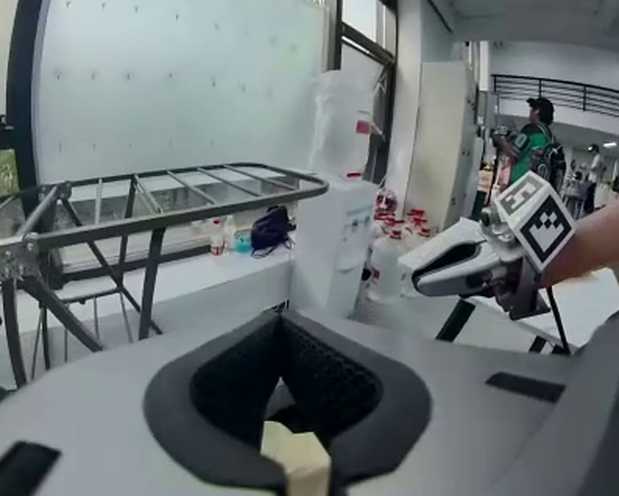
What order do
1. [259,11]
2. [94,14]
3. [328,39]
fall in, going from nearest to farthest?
[94,14], [259,11], [328,39]

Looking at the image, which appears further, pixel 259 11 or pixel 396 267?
pixel 396 267

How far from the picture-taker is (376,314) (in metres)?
1.546

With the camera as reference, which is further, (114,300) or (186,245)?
(186,245)

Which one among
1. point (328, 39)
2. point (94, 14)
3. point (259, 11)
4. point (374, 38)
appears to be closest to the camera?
point (94, 14)

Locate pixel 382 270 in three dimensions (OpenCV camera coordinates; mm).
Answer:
(481, 156, 1567)

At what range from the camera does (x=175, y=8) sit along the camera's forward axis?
0.603 metres

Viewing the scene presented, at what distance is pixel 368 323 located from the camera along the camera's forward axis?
1.463 metres

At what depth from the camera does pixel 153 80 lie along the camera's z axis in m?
0.717

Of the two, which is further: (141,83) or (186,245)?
(186,245)

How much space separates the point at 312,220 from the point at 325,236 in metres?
0.100

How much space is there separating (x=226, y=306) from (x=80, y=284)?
0.694 m

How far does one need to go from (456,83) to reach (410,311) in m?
1.860

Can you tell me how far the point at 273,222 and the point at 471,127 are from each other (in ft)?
6.932

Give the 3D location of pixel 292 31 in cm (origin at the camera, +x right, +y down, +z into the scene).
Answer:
(-6.7, -131.2, 106.3)

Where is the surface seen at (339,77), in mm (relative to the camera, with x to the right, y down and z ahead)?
(148, -719, 840)

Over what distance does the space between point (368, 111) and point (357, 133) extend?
4.70 inches

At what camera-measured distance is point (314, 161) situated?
3.447ft

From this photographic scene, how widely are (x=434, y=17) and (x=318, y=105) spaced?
2.371 metres

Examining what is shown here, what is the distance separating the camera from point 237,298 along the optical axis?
114.6 centimetres

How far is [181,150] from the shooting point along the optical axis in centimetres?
96.0

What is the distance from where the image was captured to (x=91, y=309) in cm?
69.7

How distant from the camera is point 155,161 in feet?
2.931
